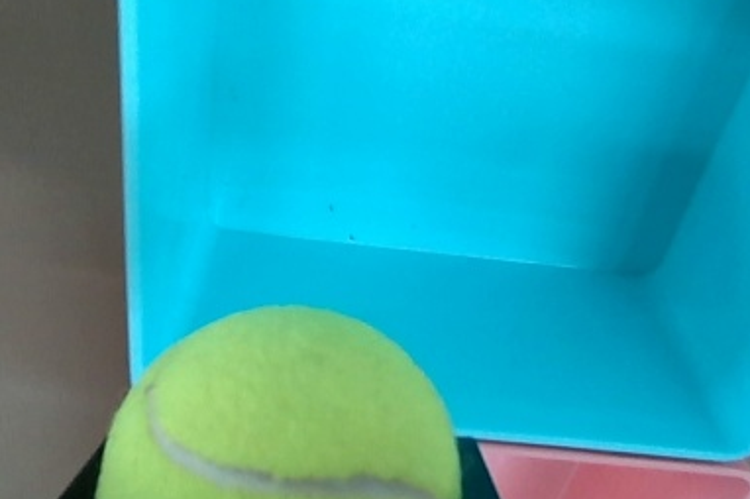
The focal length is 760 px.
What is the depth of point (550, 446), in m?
0.292
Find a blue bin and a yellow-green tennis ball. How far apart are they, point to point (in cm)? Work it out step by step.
Blue bin: pixel (548, 40), depth ≈ 30.7 cm
Yellow-green tennis ball: pixel (277, 486), depth ≈ 11.7 cm
Gap in the image plane ≈ 14.2 cm
Depth gap = 30.7 - 11.7 = 19.0 cm
Total distance = √(gap in the image plane² + depth gap²) = √(14.2² + 19.0²) = 23.7 cm
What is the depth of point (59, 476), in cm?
45.6
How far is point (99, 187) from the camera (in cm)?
34.3
